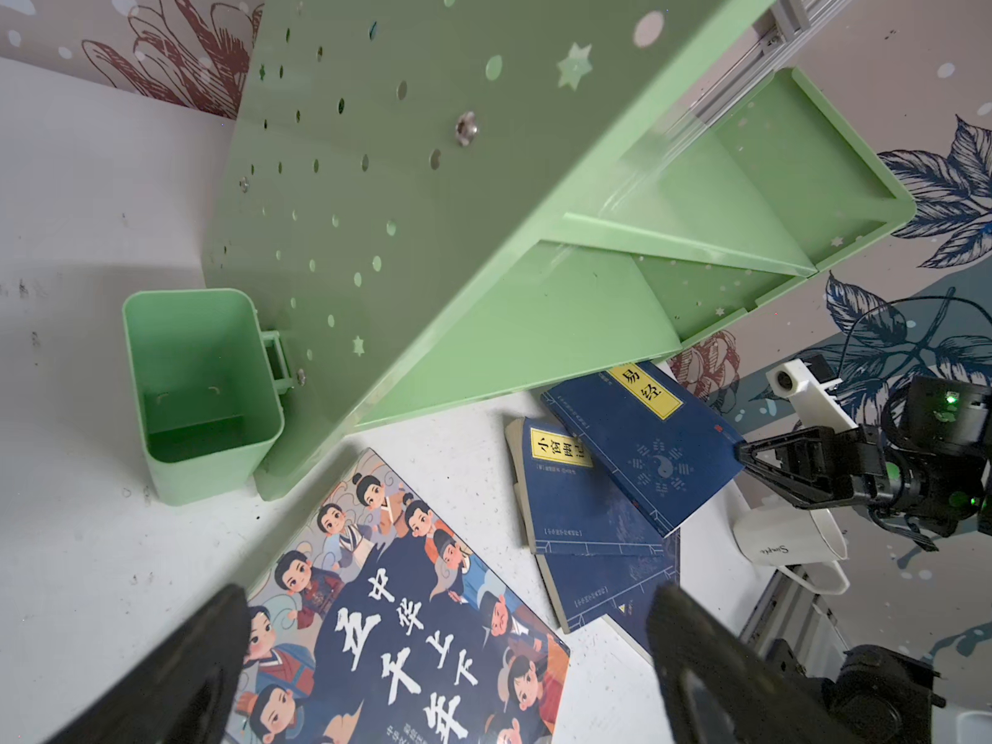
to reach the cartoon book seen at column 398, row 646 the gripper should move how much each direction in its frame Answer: Move 3.1 centimetres left, 19.5 centimetres down and 10.9 centimetres forward.
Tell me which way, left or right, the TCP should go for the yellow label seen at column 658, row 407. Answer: Confirmed: right.
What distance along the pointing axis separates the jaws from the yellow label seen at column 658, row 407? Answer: Looks like 33.4 centimetres.
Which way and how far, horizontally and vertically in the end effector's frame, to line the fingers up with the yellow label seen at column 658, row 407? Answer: Aligning the claw with the yellow label seen at column 658, row 407 in the gripper's own frame takes 24.1 centimetres right and 16.4 centimetres down.
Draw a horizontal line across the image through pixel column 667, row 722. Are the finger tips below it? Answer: No.
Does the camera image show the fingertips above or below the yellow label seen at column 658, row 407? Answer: The fingertips appear below the yellow label seen at column 658, row 407 in the camera image.
